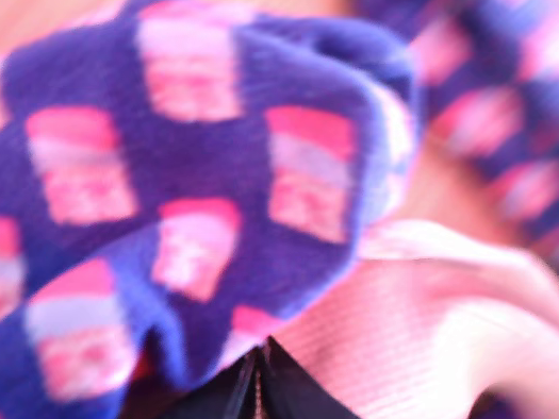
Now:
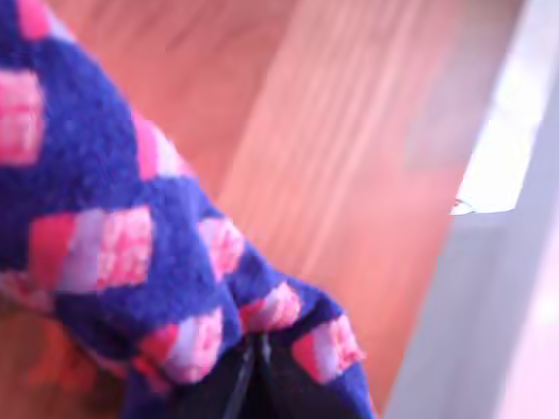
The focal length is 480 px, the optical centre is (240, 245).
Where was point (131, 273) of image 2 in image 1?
out of view
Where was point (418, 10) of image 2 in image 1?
out of view
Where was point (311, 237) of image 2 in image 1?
out of view
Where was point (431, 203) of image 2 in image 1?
out of view
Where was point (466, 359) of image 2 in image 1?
out of view
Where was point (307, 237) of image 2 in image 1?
out of view
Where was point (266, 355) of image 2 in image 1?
on the gripper
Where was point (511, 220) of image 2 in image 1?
out of view
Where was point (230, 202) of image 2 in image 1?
out of view
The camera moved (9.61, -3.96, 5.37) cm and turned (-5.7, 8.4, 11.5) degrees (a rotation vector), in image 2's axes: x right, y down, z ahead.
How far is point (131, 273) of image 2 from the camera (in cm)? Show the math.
In image 1: out of view, so can't triangulate
Depth ≈ 8.3 cm
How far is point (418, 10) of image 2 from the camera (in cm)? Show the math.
In image 1: out of view, so can't triangulate
Depth ≈ 15.7 cm
